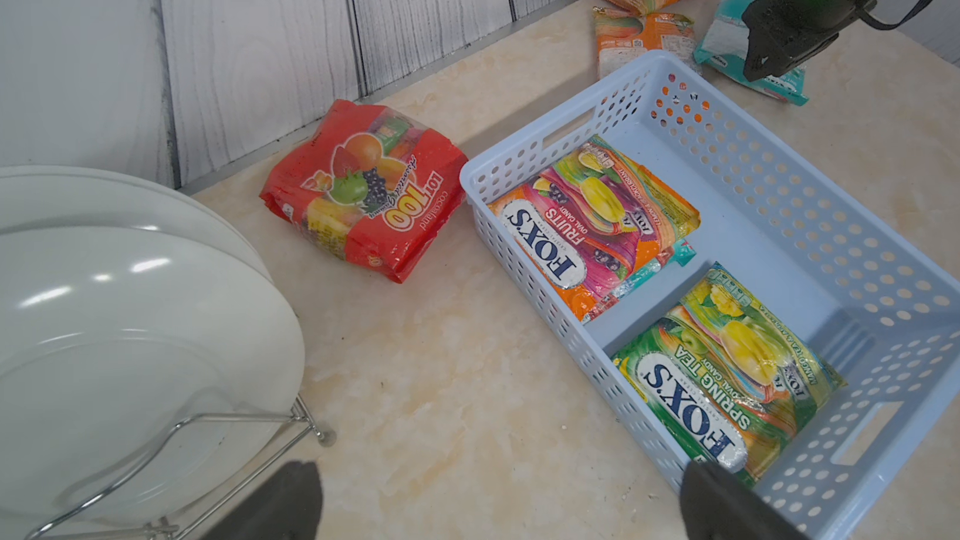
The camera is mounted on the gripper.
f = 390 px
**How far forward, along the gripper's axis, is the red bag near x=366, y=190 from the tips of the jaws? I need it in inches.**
10.9 inches

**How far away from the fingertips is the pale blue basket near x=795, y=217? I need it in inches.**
15.2 inches

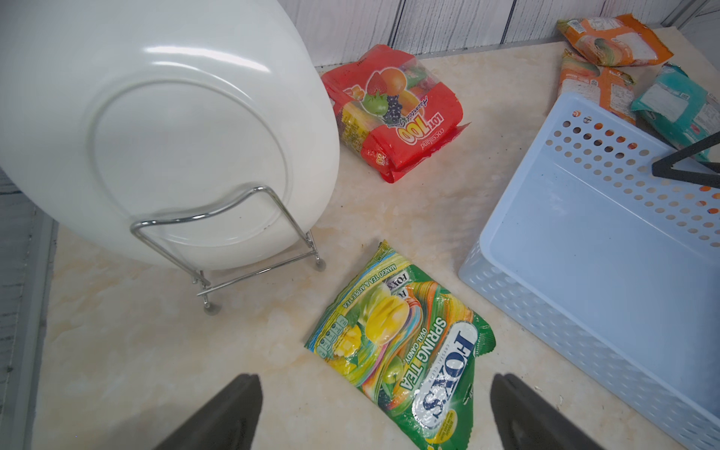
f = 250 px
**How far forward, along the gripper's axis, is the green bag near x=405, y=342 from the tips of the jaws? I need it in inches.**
4.4 inches

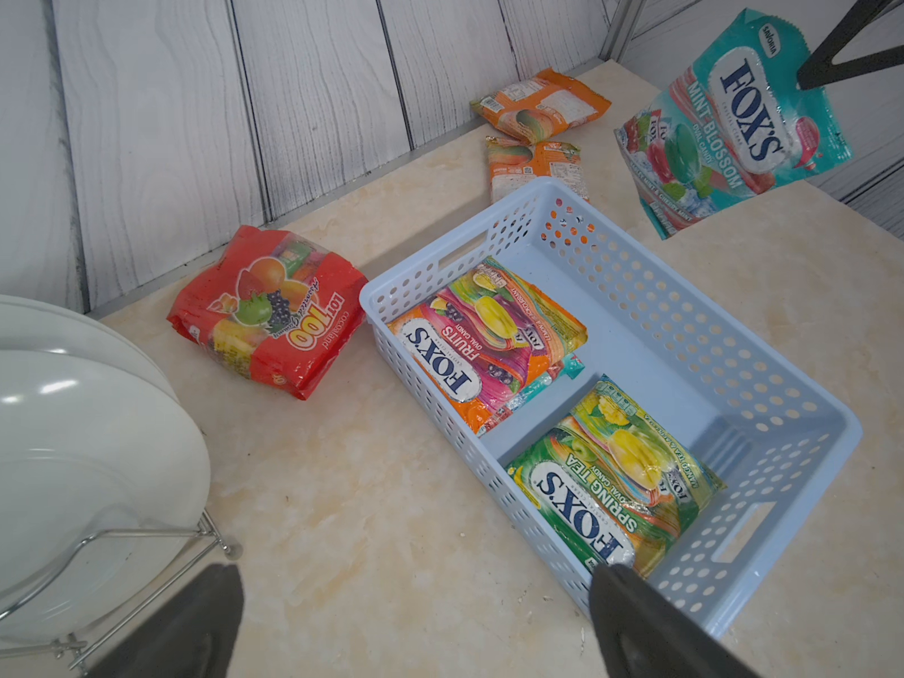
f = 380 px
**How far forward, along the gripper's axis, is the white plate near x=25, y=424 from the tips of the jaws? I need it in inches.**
3.5 inches

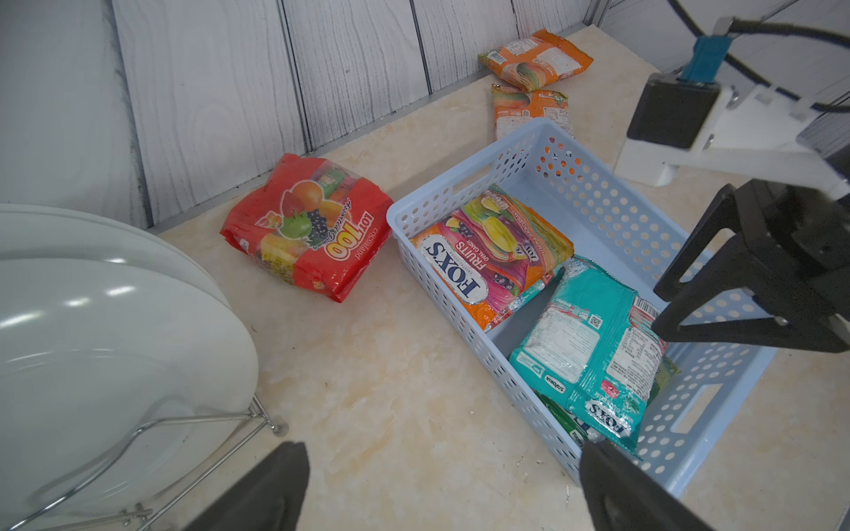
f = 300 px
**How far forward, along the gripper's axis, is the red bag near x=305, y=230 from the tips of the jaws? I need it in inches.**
10.1 inches

